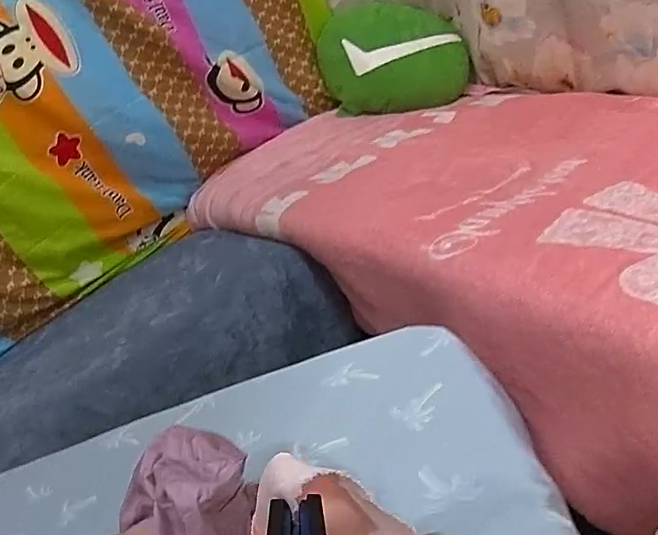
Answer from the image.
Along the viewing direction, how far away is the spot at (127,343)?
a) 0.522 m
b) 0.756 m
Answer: b)
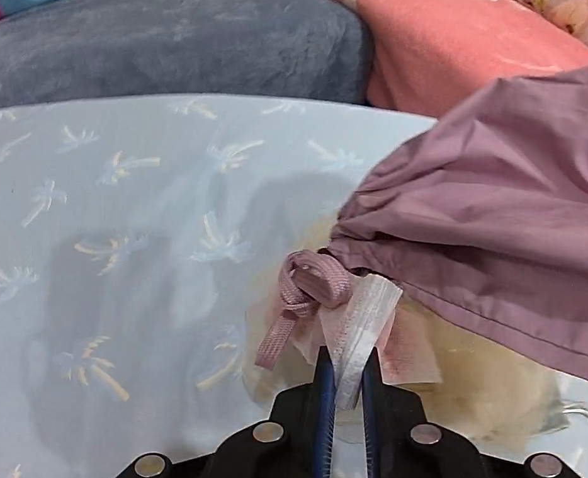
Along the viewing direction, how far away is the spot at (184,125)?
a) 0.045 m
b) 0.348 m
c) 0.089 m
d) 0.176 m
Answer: b)
